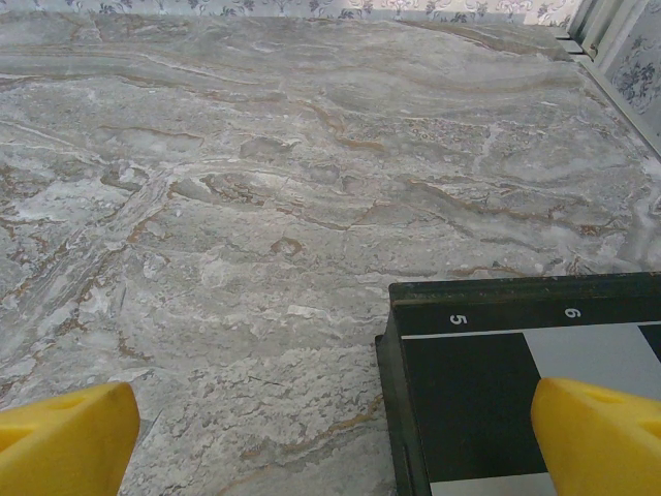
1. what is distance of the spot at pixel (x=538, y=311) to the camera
13.3 cm
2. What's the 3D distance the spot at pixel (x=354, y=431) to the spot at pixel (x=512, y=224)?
13.6 cm
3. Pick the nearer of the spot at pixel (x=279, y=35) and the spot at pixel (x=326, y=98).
the spot at pixel (x=326, y=98)
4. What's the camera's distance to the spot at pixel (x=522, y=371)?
12.0 cm
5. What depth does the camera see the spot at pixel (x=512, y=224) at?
21.3 cm
